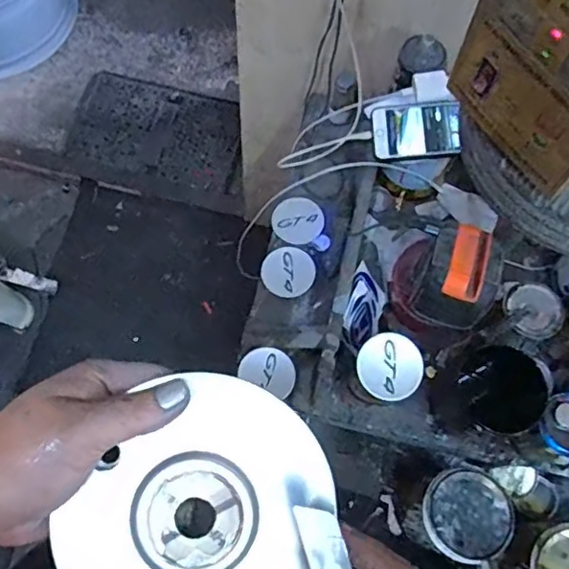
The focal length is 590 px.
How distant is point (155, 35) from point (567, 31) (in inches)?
61.98

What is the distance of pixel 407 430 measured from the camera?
2.547ft

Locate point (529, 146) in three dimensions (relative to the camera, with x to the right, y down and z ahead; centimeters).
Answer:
(17.3, -9.8, 41.9)

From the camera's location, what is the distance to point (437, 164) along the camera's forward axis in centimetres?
81.2

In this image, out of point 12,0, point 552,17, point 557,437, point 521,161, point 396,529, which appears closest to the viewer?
point 552,17

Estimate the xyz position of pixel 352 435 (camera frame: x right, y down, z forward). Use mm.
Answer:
(148, 330, 1296)

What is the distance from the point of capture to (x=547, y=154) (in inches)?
15.95

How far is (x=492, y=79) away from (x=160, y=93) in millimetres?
1345

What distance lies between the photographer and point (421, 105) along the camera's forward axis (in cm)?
78.3

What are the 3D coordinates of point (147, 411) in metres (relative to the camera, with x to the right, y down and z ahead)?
(-0.067, 0.062, 0.290)

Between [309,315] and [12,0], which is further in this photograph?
[12,0]

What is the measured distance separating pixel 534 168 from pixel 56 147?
1406 millimetres

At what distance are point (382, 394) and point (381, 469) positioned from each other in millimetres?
689

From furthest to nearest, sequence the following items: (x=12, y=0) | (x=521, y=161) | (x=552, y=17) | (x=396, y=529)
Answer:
(x=12, y=0) → (x=396, y=529) → (x=521, y=161) → (x=552, y=17)

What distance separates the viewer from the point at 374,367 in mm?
675

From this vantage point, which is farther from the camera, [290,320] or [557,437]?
[290,320]

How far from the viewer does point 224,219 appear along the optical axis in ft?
4.81

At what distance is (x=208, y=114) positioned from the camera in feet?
5.20

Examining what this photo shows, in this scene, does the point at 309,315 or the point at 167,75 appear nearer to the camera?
the point at 309,315

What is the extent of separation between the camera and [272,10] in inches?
32.50

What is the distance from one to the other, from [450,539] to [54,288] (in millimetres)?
1015

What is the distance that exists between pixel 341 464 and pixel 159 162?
0.88 meters

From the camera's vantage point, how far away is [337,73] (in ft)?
2.86
